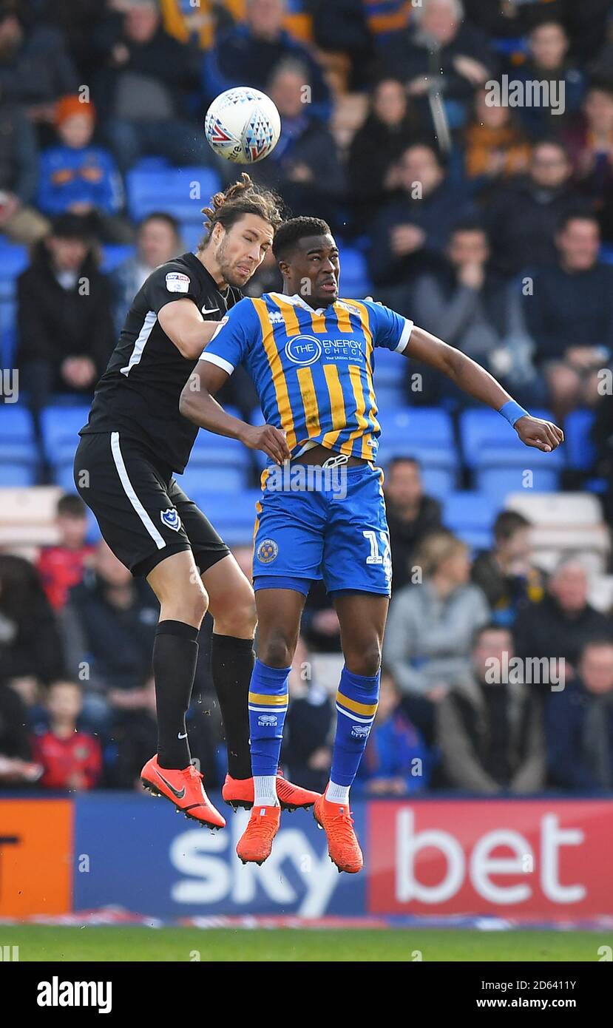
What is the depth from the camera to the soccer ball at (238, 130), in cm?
661.7
